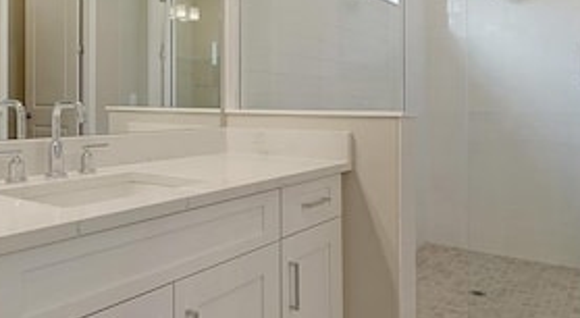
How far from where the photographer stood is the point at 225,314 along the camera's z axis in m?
1.32

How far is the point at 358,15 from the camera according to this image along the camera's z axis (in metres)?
2.70

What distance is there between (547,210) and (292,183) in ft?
6.03

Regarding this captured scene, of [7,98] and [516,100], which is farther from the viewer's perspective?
[516,100]

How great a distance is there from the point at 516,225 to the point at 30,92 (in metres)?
2.50

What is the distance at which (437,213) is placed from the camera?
11.6ft

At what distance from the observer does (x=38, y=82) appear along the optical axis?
1.48 meters

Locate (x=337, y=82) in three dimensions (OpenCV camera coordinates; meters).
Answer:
(0.23, -0.39, 2.51)

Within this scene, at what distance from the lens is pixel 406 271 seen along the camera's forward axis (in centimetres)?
177

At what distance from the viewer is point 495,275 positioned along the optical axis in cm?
291

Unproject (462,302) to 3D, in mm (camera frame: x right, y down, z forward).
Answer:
(889, 723, 2868)

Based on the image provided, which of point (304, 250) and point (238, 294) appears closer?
point (238, 294)

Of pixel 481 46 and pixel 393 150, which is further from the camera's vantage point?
pixel 481 46

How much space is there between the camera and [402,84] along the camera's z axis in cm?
272

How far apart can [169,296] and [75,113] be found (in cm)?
75

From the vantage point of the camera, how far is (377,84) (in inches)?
105

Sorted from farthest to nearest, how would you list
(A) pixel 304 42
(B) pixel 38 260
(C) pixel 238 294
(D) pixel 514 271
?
(D) pixel 514 271 → (A) pixel 304 42 → (C) pixel 238 294 → (B) pixel 38 260

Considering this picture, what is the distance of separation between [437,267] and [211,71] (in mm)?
2025

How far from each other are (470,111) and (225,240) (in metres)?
2.05

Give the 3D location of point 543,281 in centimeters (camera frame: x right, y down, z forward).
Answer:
(130, 61, 285)

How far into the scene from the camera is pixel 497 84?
2.86 meters

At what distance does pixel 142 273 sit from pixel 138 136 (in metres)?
0.81

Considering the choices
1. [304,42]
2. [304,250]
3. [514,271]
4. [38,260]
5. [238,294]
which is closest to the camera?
[38,260]
